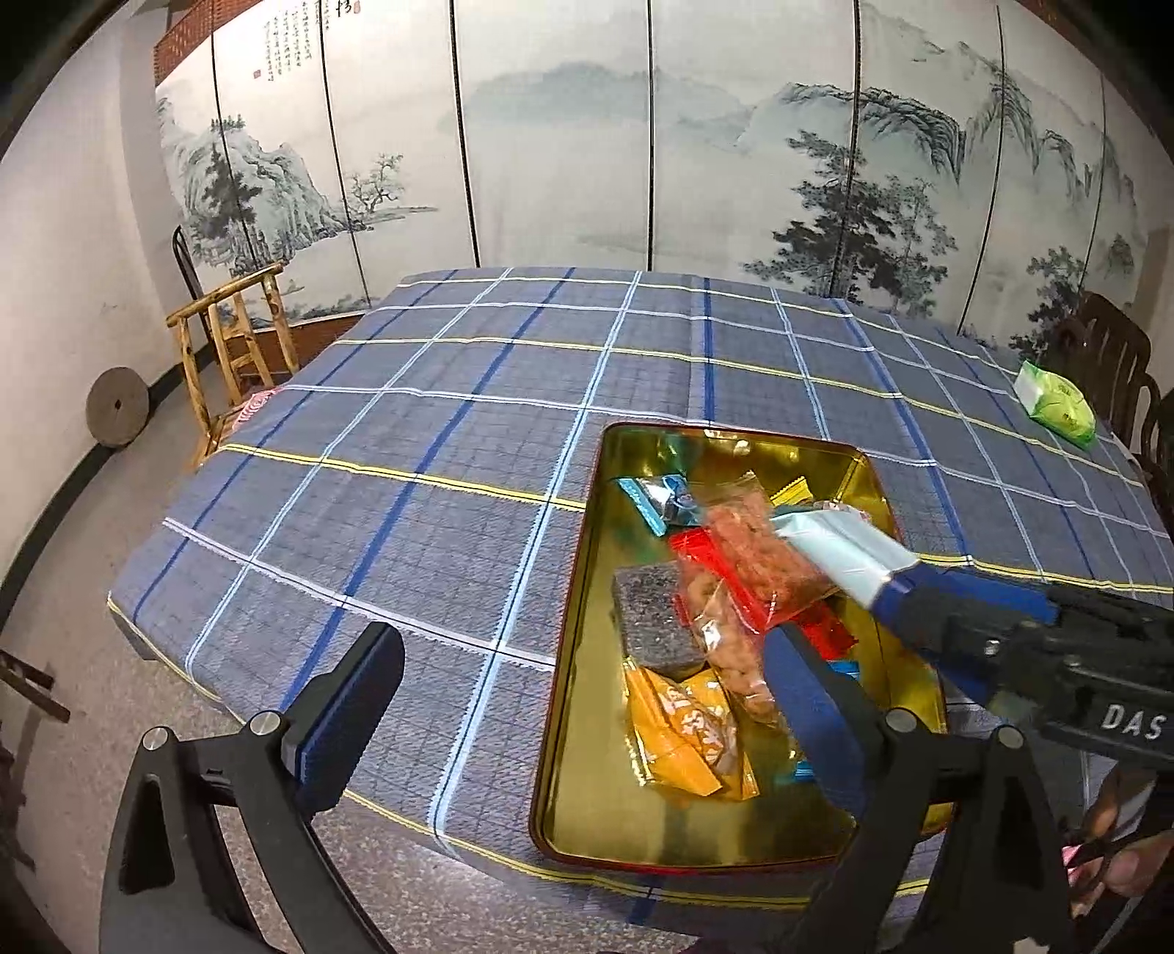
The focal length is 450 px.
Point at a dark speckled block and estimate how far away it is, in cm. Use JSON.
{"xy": [650, 616], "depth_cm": 20.7}
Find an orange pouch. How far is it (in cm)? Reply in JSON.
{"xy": [683, 726], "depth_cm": 16.1}
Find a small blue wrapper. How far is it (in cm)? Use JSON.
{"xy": [661, 499], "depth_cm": 26.6}
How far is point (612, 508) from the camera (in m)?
0.284
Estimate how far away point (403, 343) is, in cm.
49.2
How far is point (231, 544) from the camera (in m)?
0.279
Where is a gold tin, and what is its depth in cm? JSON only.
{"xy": [588, 808], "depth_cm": 16.9}
